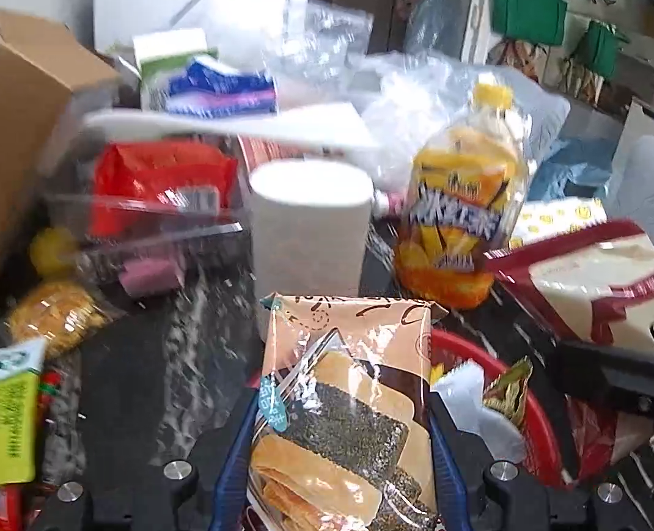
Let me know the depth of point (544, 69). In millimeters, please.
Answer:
That's 1768 mm.
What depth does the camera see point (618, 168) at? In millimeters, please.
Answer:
The camera is 1295 mm from point (618, 168).
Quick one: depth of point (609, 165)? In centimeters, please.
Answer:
Point (609, 165) sits about 137.6 cm away.
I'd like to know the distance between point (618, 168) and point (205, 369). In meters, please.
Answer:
~1.837 m
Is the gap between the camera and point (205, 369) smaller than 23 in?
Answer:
Yes.
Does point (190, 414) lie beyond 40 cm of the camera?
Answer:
No.
